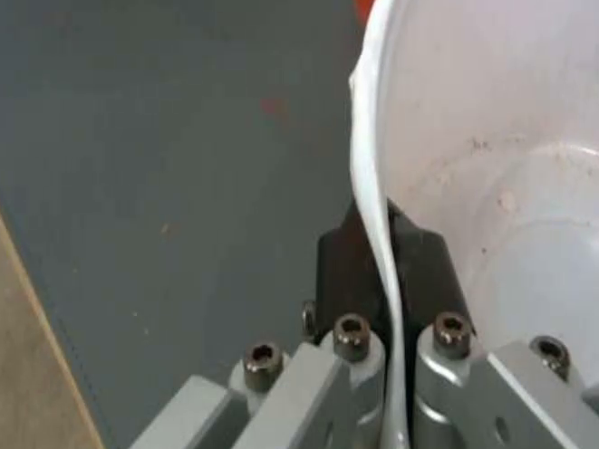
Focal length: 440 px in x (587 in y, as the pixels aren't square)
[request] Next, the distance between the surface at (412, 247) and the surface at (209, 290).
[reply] 0.109 m
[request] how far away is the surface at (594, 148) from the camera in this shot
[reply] 0.178 m
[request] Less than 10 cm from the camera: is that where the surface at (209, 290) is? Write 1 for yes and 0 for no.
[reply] 0
